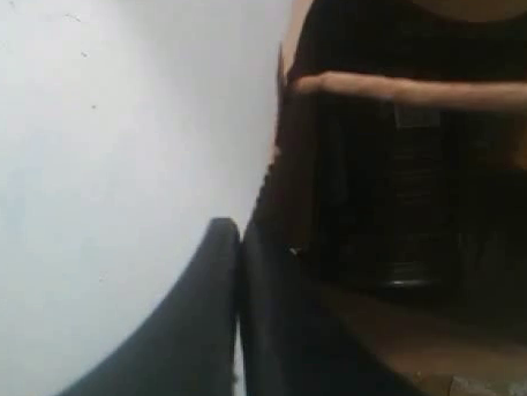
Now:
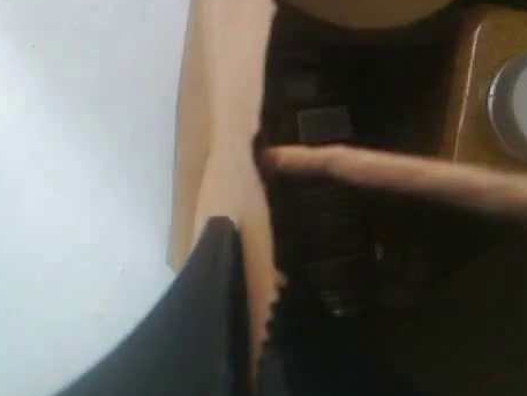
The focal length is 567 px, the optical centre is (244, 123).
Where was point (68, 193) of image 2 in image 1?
[182, 169]
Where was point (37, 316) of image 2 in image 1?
[151, 274]
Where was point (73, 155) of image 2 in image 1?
[187, 136]
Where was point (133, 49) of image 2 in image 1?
[242, 47]
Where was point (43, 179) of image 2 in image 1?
[161, 155]
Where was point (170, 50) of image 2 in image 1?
[273, 49]
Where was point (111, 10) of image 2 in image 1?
[224, 13]
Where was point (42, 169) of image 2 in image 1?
[160, 146]
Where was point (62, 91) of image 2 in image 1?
[181, 81]
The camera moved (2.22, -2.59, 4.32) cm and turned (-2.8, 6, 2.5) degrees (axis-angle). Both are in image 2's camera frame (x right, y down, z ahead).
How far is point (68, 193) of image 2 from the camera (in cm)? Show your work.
Same point in image 1: (182, 169)
Lens distortion: small
With the camera's turn undone = (182, 169) rotated by (2.8, -6, -2.5) degrees = (123, 146)
Disparity in x = 123 - 68 = 55 px
Pixels from centre = 123 - 244 = -121 px
Depth = (focal length × move right - pixels from centre × move ahead) / disparity = (567 × 2.22 - (-121) × 4.32) / 55 = (1258.74 - (-522.72)) / 55 = 1781.46 / 55 = 32.4 cm
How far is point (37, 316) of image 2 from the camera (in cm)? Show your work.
Same point in image 1: (151, 274)
Lens distortion: small
With the camera's turn undone = (151, 274) rotated by (2.8, -6, -2.5) degrees = (96, 253)
Disparity in y = 253 - 316 = -63 px
Pixels from centre = 253 - 123 = 130 px
Depth = (focal length × move down - pixels from centre × move ahead) / disparity = (567 × (-2.59) - 130 × 4.32) / (-63) = (-1468.53 - 561.6) / (-63) = -2030.13 / (-63) = 32.2 cm
